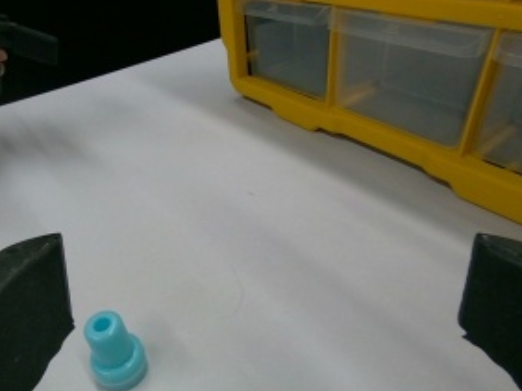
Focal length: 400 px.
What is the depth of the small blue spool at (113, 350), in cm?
18.5
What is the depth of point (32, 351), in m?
0.076
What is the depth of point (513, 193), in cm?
24.5
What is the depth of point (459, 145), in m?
0.269
